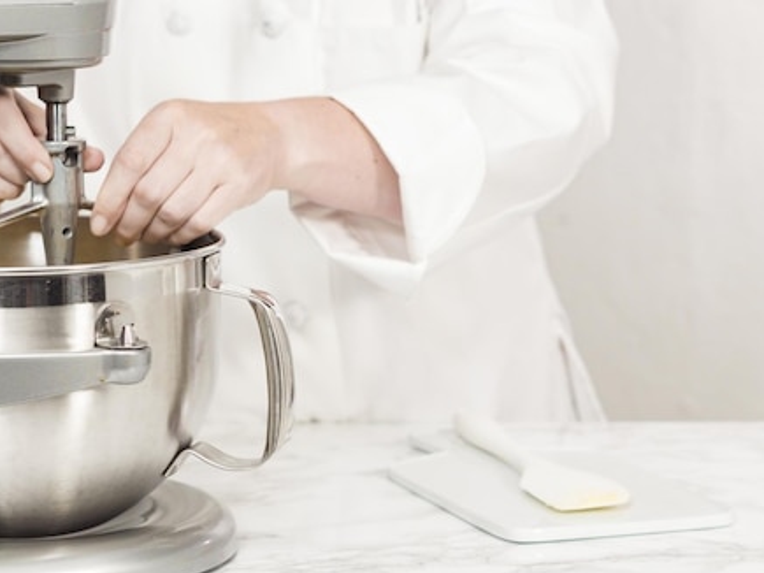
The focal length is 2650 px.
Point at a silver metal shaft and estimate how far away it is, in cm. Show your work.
Pixel: (60, 187)
Endpoints: (60, 264), (62, 102)
Apparent size = √((62 - 60)² + (264 - 102)²) = 162 px
Real size ≈ 11.2 cm
Distance = focal length × real size / apparent size = 2650 × 11.2 / 162 = 183.2 cm
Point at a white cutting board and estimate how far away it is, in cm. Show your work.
Pixel: (540, 522)
Endpoints: (389, 473), (729, 515)
Apparent size = √((729 - 389)² + (515 - 473)²) = 343 px
Real size ≈ 24.9 cm
Distance = focal length × real size / apparent size = 2650 × 24.9 / 343 = 192.4 cm
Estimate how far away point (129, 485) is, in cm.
177.5
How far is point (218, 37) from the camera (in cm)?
232.9
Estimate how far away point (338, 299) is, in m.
2.37
